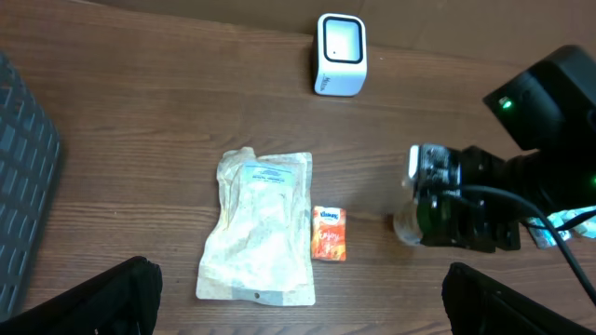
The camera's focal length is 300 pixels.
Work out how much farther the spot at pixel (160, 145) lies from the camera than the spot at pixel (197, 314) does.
about 80mm
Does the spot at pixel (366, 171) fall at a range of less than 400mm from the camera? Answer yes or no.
no
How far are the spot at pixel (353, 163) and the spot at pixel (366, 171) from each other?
about 27mm
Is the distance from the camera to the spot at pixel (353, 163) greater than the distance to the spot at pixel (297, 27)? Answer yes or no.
no
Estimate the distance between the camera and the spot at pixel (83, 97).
about 476mm
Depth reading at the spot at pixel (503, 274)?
about 497mm
